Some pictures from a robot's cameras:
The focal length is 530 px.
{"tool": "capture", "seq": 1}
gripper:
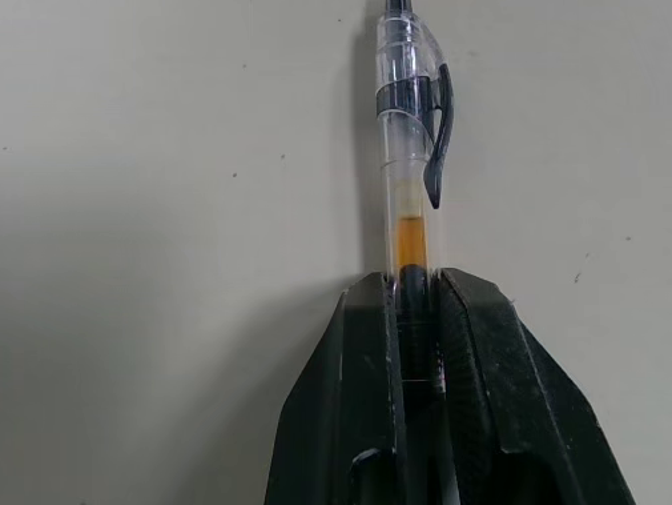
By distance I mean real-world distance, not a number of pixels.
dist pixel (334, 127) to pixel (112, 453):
7.0 centimetres.
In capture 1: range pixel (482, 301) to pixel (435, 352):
1.5 centimetres.
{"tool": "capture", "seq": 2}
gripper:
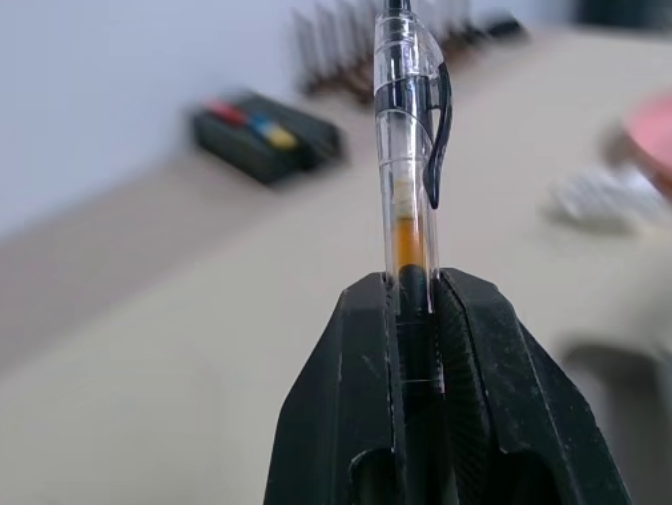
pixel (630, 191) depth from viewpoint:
36.1 centimetres.
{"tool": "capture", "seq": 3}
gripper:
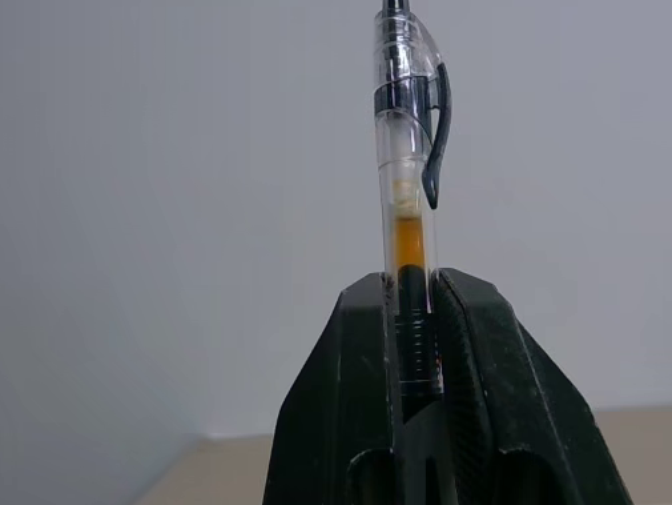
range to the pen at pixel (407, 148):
10.9 centimetres.
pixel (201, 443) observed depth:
63.0 centimetres.
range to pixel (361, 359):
6.9 centimetres.
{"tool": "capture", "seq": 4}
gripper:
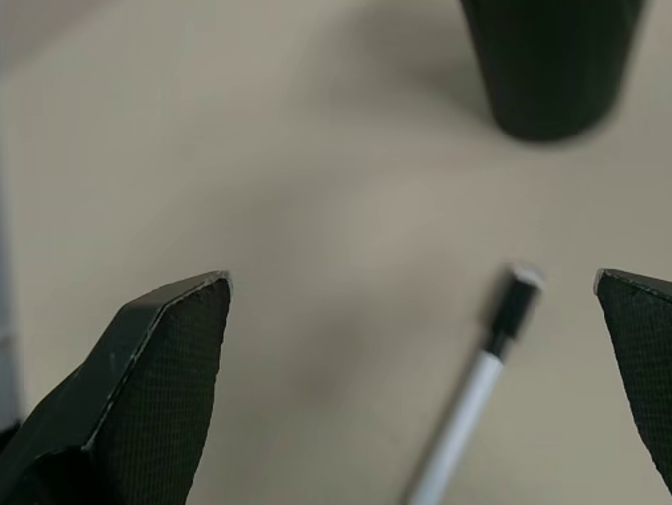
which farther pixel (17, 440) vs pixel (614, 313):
Pixel (614, 313).
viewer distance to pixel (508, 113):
21.8 centimetres.
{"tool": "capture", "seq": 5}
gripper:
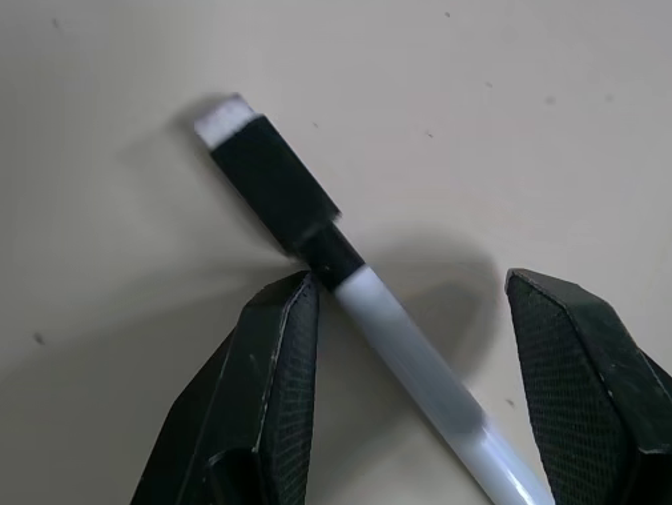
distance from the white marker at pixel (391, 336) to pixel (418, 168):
3.4 centimetres.
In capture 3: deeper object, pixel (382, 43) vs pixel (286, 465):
Pixel (382, 43).
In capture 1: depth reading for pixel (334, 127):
10.3 centimetres.
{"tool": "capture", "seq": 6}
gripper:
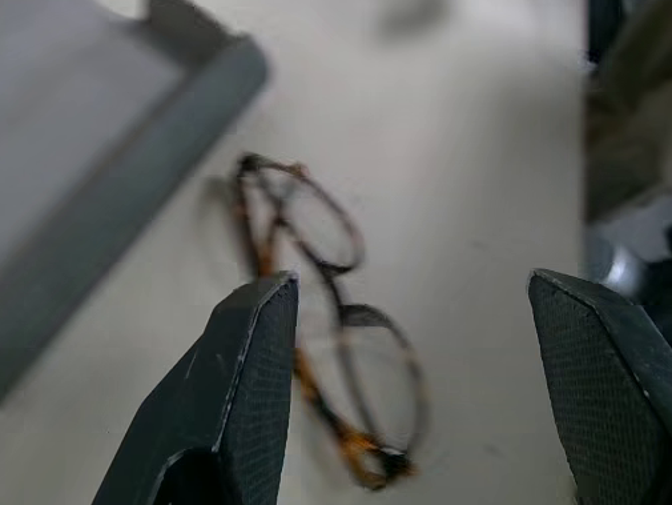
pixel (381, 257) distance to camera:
21.3 centimetres.
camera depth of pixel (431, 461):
18.0 centimetres.
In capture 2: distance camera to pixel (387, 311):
8.3 centimetres.
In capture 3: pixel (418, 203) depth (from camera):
10.3 centimetres.
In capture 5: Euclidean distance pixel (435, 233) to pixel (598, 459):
5.0 centimetres.
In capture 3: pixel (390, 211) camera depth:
10.4 centimetres.
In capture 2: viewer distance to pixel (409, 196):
10.1 centimetres.
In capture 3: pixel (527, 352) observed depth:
6.8 centimetres.
